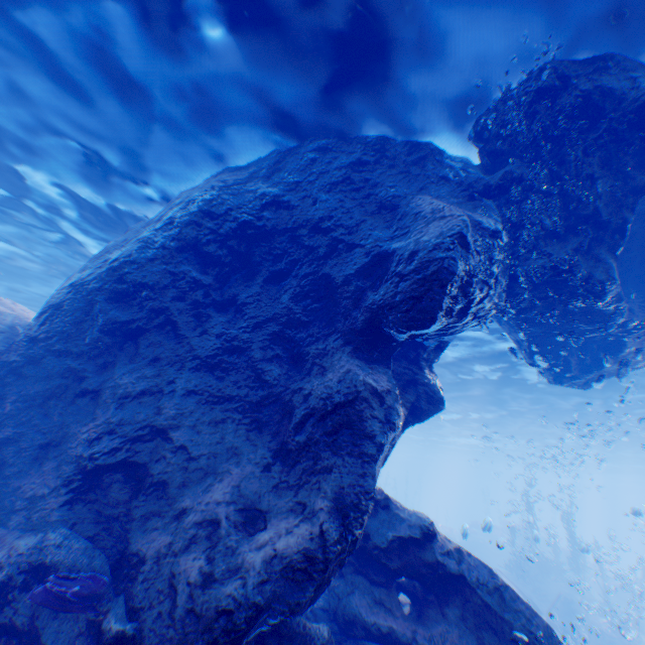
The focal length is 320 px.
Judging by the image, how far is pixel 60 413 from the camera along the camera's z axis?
20.9ft

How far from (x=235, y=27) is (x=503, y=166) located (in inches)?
233

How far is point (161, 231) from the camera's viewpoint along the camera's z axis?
7.08 meters

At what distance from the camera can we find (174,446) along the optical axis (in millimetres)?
5637

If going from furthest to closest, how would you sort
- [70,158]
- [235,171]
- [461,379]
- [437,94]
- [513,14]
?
[461,379], [70,158], [235,171], [437,94], [513,14]

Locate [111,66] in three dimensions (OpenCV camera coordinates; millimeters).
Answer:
(-4498, -5465, 6871)

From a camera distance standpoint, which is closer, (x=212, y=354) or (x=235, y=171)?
(x=212, y=354)

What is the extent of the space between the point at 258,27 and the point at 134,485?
27.3 ft

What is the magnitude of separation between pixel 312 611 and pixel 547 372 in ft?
30.3

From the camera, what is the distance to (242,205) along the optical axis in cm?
717

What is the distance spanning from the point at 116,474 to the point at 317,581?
3692 mm

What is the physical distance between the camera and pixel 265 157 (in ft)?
26.3

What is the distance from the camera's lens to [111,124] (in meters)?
8.13

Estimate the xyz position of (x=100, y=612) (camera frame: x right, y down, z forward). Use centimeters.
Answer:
(-296, 386, 429)

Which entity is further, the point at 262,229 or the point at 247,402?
the point at 262,229

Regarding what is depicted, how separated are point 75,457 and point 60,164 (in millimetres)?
8799

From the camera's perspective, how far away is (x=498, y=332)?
1472cm

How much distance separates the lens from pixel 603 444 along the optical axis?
3216 centimetres

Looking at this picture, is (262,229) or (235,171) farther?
(235,171)

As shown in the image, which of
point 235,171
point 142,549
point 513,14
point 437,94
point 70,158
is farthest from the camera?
point 70,158

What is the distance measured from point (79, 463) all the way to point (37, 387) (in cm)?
221

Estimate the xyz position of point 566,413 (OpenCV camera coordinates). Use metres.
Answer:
(18.57, 6.93, 24.50)

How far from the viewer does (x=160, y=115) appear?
25.3 ft
